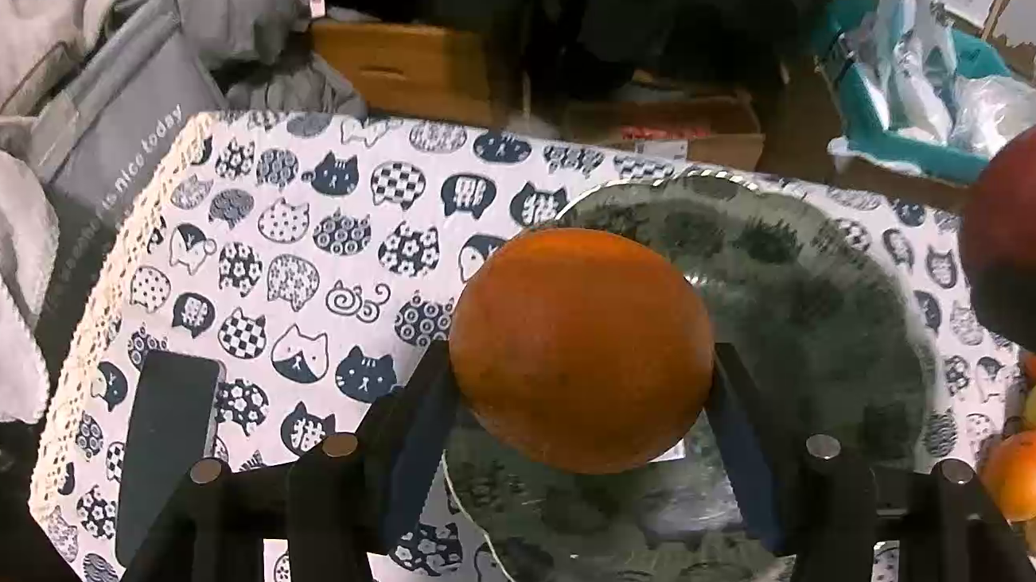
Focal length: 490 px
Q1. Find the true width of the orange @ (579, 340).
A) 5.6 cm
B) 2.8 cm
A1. A)

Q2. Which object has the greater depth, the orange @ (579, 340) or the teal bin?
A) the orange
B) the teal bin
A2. B)

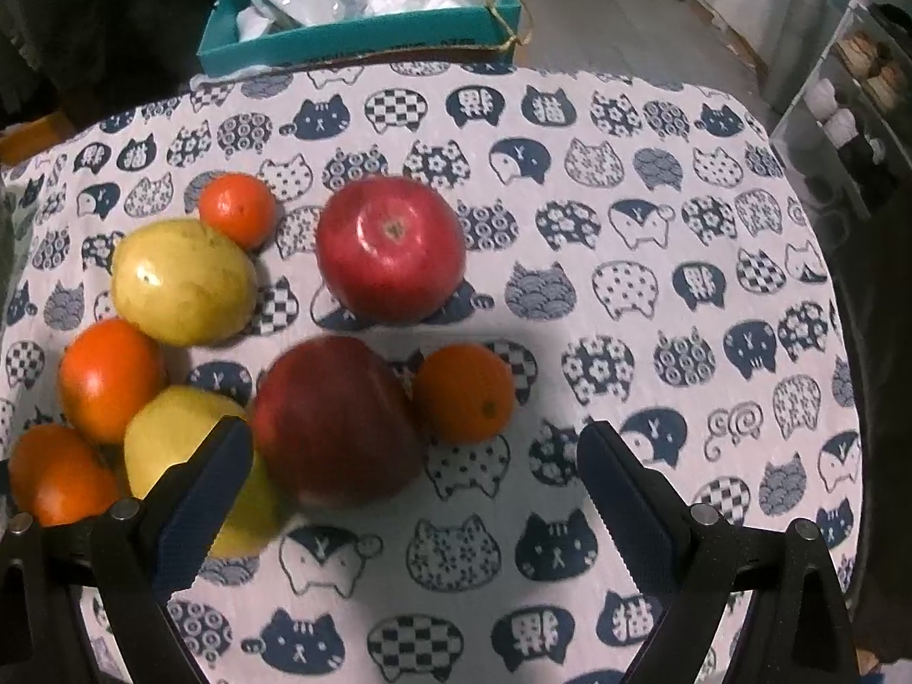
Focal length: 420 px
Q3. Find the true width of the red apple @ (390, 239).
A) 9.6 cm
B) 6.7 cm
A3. B)

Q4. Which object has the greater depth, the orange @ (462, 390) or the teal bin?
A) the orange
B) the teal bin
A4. B)

